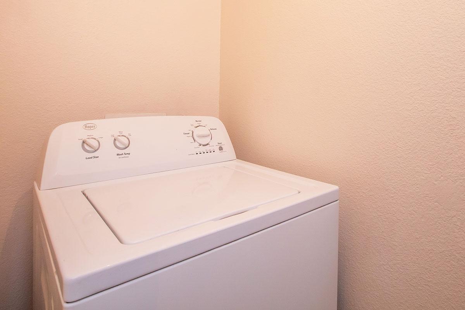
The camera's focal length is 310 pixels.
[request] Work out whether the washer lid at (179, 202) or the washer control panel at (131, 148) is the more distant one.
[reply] washer control panel
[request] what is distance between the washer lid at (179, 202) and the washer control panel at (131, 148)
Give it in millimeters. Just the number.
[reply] 357
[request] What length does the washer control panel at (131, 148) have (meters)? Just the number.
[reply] 0.620
